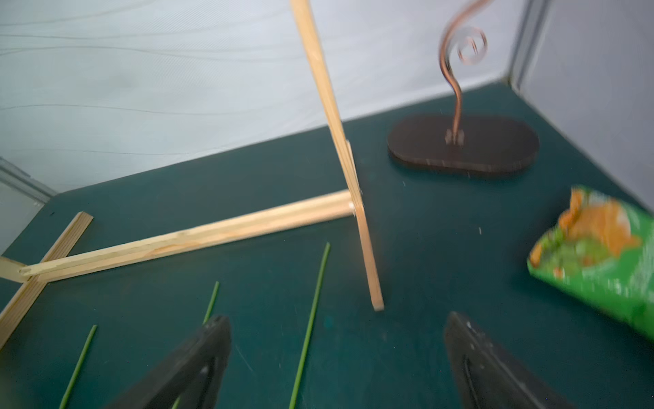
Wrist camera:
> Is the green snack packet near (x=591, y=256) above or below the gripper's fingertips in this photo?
In the photo, the green snack packet near (x=591, y=256) is above the gripper's fingertips.
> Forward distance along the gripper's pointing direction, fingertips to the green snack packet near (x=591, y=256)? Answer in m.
0.111 metres more.
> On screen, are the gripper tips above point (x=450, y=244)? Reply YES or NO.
NO.
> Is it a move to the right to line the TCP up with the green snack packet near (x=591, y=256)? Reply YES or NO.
YES
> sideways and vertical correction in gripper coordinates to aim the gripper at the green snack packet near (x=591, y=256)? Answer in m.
Move 0.244 metres to the right and 0.054 metres down.
